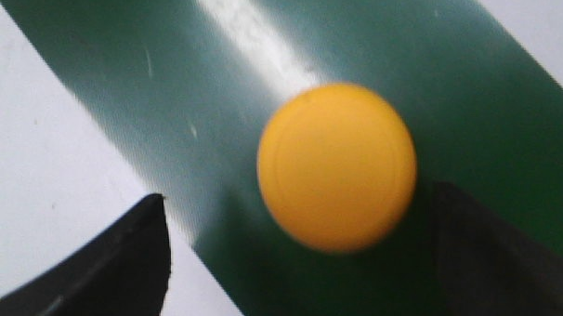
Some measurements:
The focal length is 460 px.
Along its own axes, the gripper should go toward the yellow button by 0.7 centimetres right and 1.8 centimetres up.
